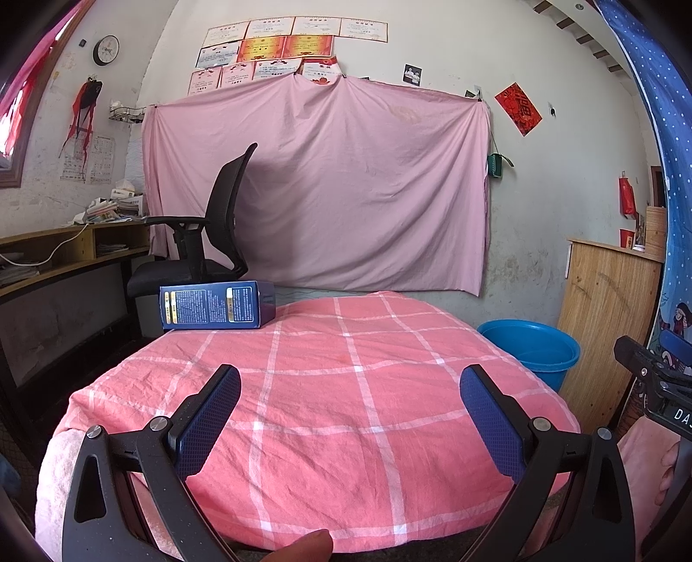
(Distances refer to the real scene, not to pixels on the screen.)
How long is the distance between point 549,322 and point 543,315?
113 mm

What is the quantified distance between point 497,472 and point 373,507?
3.93 inches

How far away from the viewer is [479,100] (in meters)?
1.110

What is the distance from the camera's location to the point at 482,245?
1.263m

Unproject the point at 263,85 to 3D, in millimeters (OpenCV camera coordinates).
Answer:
(-436, -1067, 1009)

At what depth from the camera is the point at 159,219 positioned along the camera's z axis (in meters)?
0.625

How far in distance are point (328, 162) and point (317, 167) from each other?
0.191 ft

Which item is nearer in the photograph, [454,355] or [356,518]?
[356,518]

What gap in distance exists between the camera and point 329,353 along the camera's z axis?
33.6 cm

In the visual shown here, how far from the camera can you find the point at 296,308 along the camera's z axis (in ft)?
1.760

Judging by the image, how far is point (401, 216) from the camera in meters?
1.249

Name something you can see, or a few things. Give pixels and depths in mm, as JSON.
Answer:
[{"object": "pink checked cloth", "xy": [346, 389], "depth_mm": 269}, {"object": "dark blue box", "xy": [217, 304], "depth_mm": 386}]

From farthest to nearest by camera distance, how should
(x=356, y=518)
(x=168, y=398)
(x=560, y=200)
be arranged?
(x=560, y=200) → (x=168, y=398) → (x=356, y=518)

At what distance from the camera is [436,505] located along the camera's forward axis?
0.443 feet

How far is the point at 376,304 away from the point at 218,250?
0.974 metres

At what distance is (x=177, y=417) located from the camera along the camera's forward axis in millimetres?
67

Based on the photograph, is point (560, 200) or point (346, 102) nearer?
point (346, 102)

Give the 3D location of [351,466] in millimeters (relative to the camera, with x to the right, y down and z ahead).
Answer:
(3, 130, 167)
